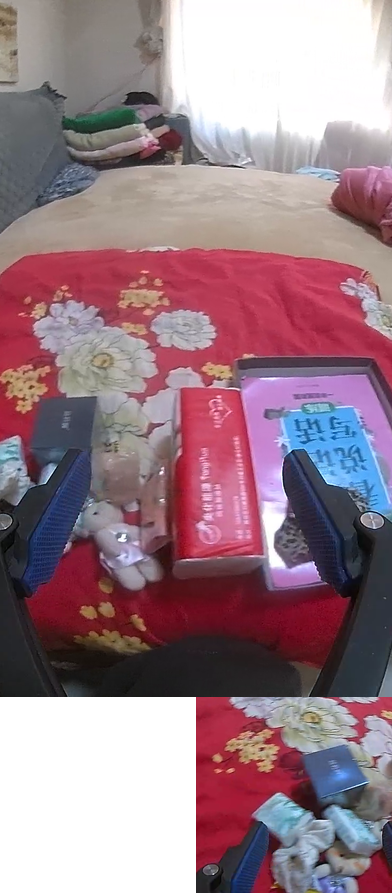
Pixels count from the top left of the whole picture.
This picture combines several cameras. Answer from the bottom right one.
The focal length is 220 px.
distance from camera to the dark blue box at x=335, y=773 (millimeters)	303
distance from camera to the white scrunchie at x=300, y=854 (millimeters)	210
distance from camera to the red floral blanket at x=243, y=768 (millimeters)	353
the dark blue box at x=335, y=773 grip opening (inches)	2.9
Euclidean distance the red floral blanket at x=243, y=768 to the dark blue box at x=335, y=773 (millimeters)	160
